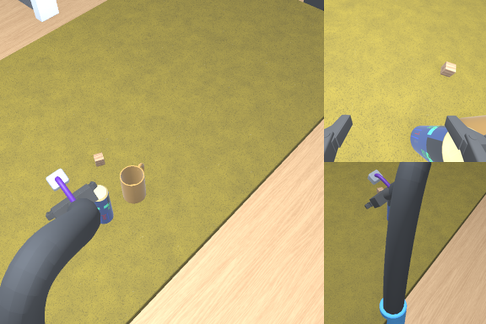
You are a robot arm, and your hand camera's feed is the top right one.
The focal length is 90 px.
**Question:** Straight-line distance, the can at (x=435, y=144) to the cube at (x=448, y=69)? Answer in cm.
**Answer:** 21.4 centimetres

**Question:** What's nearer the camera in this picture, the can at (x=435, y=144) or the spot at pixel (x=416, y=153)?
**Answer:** the can at (x=435, y=144)

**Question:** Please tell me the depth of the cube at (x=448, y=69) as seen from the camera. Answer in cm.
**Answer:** 27.3 centimetres

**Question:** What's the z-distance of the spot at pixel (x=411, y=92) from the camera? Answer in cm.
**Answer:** 25.3 centimetres

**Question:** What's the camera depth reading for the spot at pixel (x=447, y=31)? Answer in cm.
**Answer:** 39.9 centimetres

